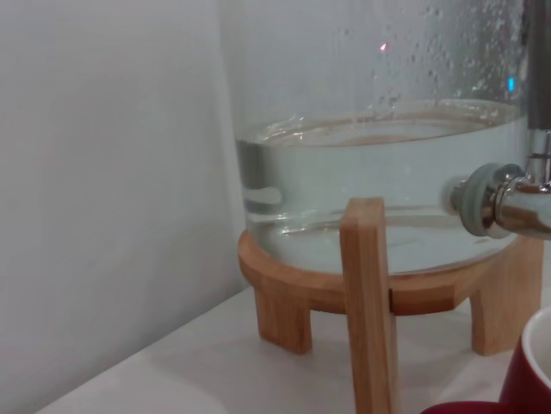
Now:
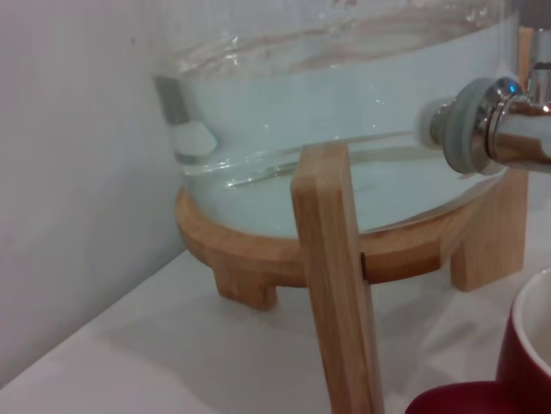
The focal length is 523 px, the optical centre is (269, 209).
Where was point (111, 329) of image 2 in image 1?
[163, 357]
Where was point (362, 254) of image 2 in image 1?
[390, 289]
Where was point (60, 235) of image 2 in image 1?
[132, 268]
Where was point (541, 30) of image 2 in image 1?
[537, 130]
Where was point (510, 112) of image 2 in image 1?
[514, 190]
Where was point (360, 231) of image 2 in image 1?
[389, 272]
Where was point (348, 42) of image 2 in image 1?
[390, 127]
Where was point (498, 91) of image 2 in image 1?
[507, 175]
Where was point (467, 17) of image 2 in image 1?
[481, 116]
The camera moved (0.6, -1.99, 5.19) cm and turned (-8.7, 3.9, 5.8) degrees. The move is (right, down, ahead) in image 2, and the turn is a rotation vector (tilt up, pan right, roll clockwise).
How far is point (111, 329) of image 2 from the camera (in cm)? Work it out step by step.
Match in image 1: (163, 357)
Lens distortion: small
Without the rotation = (163, 357) rotated by (8.7, -3.9, -5.8) degrees = (141, 287)
Shift in y = 287 - 329 = -42 px
Pixels from centre = 287 - 209 = 78 px
Depth = (focal length * move down - pixels from centre * move ahead) / shift = (523 * (-1.99) - 78 * 5.19) / (-42) = (-1040.77 - 404.82) / (-42) = -1445.59 / (-42) = 34.4 cm
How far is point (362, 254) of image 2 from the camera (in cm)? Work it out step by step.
Match in image 1: (390, 289)
Lens distortion: small
Without the rotation = (390, 289) rotated by (8.7, -3.9, -5.8) degrees = (355, 198)
Shift in y = 198 - 254 = -56 px
Pixels from centre = 198 - 209 = -11 px
Depth = (focal length * move down - pixels from centre * move ahead) / shift = (523 * (-1.99) - (-11) * 5.19) / (-56) = (-1040.77 - (-57.09)) / (-56) = -983.68 / (-56) = 17.6 cm
